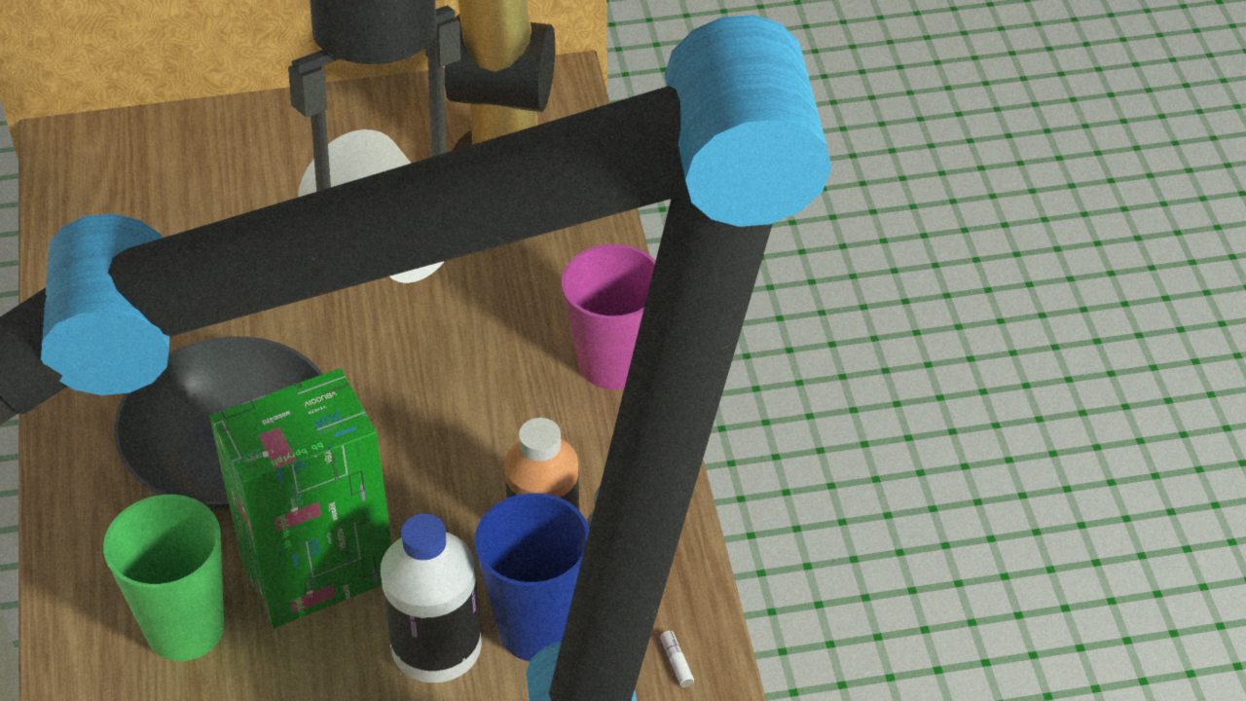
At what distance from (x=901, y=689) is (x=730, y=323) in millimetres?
1584

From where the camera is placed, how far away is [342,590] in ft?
5.377

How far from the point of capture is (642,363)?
1.137 m

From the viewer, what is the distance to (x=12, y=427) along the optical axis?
2.879 meters

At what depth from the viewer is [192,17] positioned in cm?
194.9

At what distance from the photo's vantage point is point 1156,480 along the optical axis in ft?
9.240

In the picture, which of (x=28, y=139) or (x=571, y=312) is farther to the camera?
(x=28, y=139)

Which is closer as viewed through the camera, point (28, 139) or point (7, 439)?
point (28, 139)

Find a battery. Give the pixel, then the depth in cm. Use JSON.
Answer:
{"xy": [677, 658], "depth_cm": 160.3}

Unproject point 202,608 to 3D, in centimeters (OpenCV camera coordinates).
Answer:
(-29.6, 18.2, 157.2)

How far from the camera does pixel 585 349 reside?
175.3cm

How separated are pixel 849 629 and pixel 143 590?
1.296m

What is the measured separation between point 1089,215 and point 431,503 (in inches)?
65.35

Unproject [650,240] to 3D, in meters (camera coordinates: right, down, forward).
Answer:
(0.039, -0.152, 3.100)

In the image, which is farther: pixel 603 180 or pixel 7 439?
pixel 7 439

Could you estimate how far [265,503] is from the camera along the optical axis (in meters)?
1.530

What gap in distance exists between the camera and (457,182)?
1.077 metres

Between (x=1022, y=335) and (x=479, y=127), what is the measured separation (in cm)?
130.1
